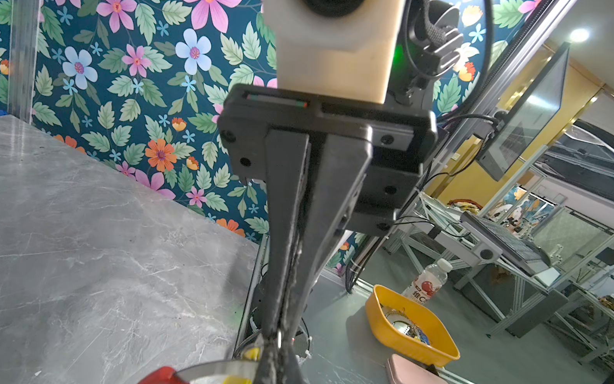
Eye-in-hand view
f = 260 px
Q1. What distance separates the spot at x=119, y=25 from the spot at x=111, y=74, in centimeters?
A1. 10.8

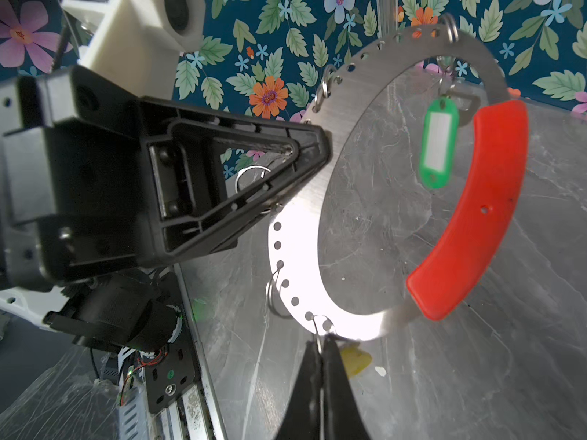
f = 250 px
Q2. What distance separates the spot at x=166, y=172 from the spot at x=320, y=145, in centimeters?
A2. 6.4

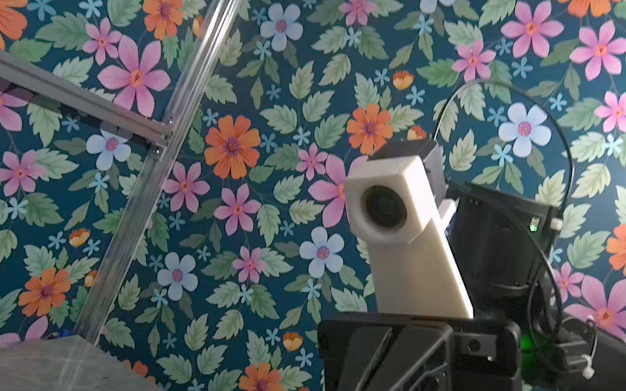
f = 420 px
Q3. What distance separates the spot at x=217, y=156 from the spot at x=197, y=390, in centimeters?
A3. 42.7

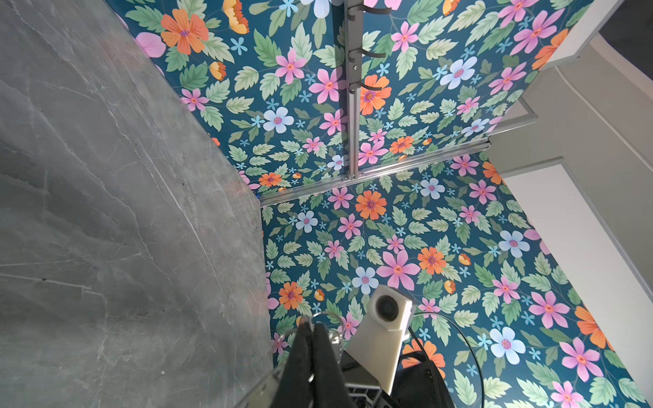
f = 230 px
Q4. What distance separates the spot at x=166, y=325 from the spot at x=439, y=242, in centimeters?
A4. 80.4

